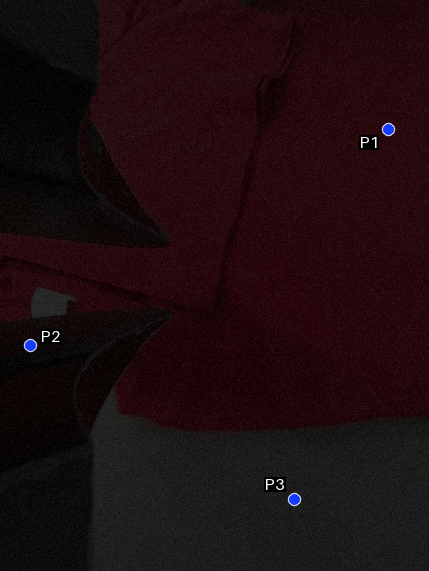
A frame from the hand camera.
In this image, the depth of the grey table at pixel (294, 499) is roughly 143 millimetres.
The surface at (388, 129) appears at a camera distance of 172 millimetres.
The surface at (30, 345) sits 65 millimetres from the camera.
